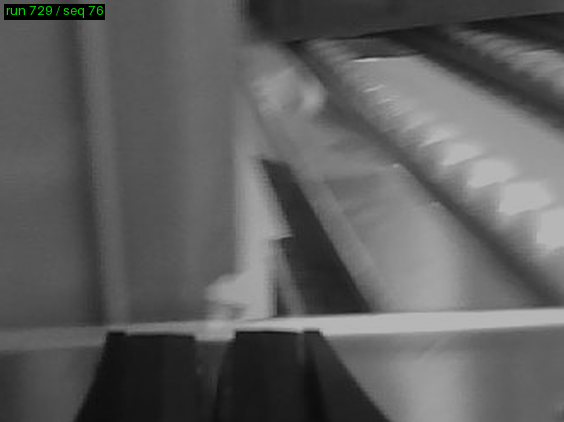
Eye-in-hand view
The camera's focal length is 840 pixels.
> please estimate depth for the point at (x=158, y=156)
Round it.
0.21 metres
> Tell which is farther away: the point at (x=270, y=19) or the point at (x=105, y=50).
the point at (x=270, y=19)
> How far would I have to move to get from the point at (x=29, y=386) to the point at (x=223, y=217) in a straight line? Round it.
0.07 metres
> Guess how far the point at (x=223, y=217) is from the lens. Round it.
0.24 metres
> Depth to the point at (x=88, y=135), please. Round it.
0.20 metres
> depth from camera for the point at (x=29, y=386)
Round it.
0.21 metres
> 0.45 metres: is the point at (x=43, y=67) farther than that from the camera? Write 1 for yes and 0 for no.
0
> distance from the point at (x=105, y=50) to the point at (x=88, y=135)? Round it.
0.02 metres
